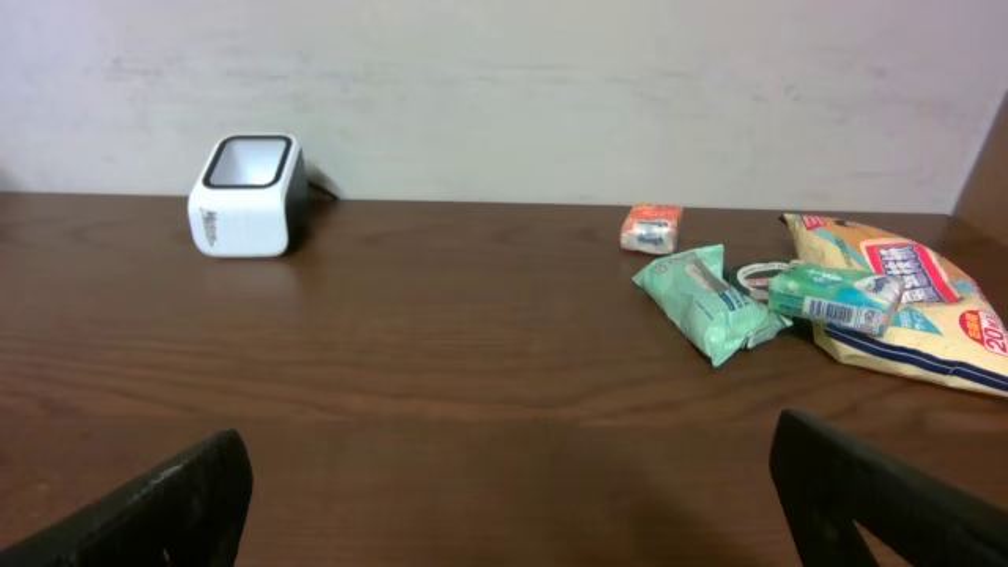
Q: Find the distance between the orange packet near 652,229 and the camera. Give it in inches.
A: Maybe 19.7 in.
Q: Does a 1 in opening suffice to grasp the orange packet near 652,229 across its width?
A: Nope
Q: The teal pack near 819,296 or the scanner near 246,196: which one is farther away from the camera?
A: The scanner is more distant.
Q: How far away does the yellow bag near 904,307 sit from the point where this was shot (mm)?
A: 365 mm, roughly.
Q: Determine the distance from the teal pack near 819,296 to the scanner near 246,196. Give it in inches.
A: The distance is about 18.6 in.
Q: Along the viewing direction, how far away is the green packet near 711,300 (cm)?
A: About 37.9 cm from the camera.
